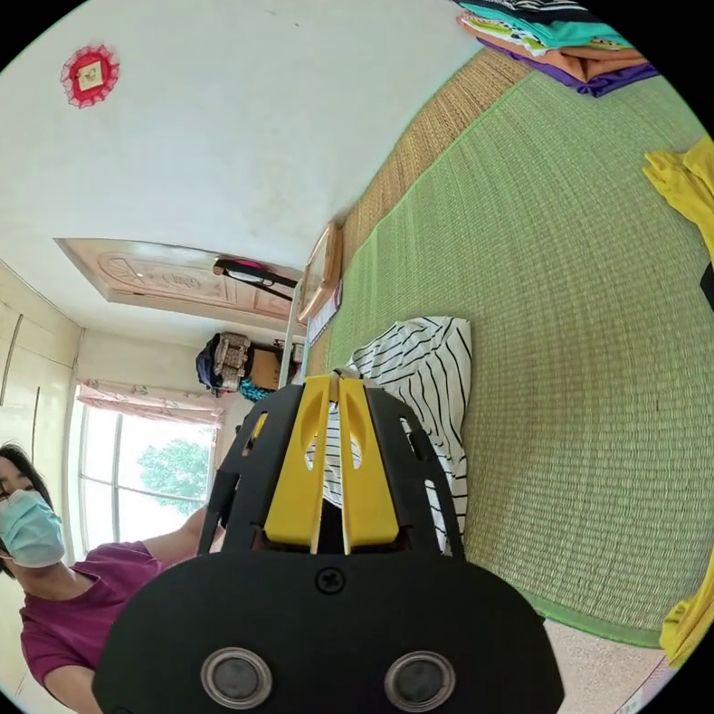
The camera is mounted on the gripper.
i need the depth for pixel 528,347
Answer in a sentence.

Along the camera's viewing axis, pixel 528,347 is 29 centimeters out.

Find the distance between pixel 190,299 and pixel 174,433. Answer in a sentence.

The estimated distance from pixel 174,433 to pixel 190,299 is 205 centimeters.

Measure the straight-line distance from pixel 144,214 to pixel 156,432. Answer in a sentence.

A string stretched from pixel 144,214 to pixel 156,432 would measure 315 centimeters.

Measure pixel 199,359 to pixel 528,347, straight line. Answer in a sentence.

The distance of pixel 199,359 from pixel 528,347 is about 309 centimeters.

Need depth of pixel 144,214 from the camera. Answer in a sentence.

Looking through the camera, pixel 144,214 is about 99 centimeters away.

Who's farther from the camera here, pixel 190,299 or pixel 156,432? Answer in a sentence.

Of pixel 190,299 and pixel 156,432, the more remote from the camera is pixel 156,432.

